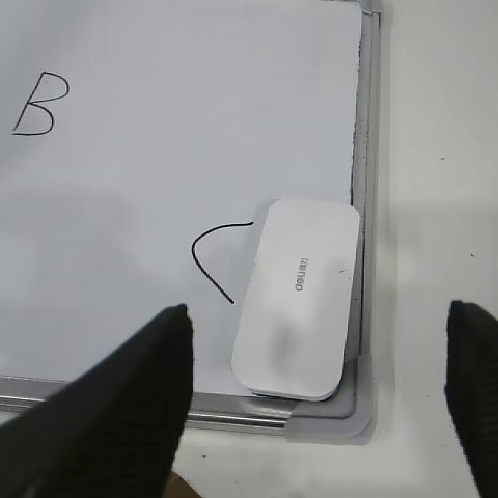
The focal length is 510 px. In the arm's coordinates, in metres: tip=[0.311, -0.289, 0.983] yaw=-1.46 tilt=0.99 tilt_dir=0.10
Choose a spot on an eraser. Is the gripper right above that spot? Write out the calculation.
Eraser: pixel (297, 298)
Where the gripper would land: (308, 461)
Error right in the picture ≈ -0.006 m
Error up in the picture ≈ 0.082 m
Picture right, in the arm's axes = (cos(yaw), sin(yaw)) = (cos(-1.46), sin(-1.46)) = (0.111, -0.994)
Picture up, in the arm's axes = (-sin(yaw), cos(yaw)) = (0.994, 0.111)
Move = error right × picture right + error up × picture up = -0.006 × (0.111, -0.994) + 0.082 × (0.994, 0.111) = (0.081, 0.015) m
Target = tip + move = (0.311, -0.289) + (0.081, 0.015) = (0.392, -0.274) m
Distance to move = √(0.081² + 0.015²) = 0.082 m
Lined up (within 0.02 m)? 0.082 ≥ 0.02, so no
